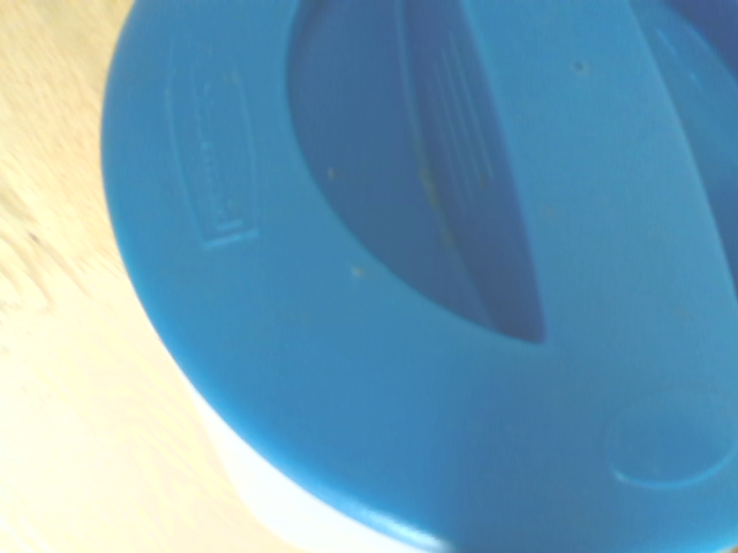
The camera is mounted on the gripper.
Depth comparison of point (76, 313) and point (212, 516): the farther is point (212, 516).
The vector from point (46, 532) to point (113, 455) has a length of 7.1 cm.
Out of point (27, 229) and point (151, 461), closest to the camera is point (27, 229).
